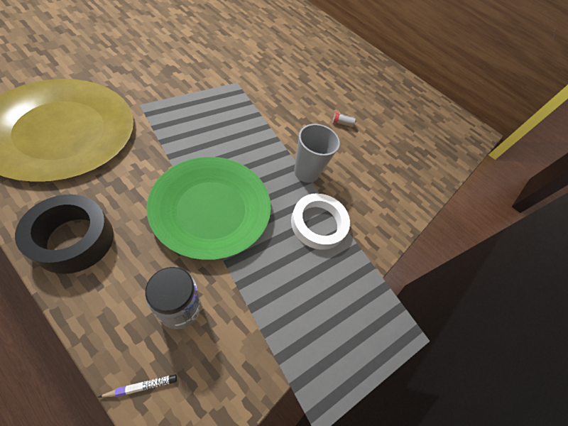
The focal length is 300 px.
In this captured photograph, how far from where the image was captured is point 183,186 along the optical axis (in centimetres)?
56.0

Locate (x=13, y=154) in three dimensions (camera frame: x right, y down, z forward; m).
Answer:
(-0.482, -0.104, 0.532)

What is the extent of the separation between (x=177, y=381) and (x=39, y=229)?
307mm

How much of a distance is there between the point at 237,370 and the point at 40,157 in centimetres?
51.1

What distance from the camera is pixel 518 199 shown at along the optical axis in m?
1.97

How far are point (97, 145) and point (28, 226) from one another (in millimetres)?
207

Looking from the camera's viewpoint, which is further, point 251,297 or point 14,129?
point 14,129

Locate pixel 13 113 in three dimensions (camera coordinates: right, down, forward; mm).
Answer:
(-521, -192, 576)

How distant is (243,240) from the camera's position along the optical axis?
51.6cm

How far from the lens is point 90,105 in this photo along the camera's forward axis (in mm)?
622

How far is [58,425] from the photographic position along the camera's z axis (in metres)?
1.04

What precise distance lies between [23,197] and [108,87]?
0.30 m

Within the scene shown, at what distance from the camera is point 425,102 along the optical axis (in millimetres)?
848

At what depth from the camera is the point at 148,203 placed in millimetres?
511

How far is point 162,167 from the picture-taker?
0.58 metres

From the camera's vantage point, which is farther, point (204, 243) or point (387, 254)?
point (387, 254)

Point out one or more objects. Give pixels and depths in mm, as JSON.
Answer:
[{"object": "jar", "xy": [173, 297], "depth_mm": 363}, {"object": "pencil", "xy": [140, 386], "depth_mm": 393}, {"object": "battery", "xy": [343, 120], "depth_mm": 716}]
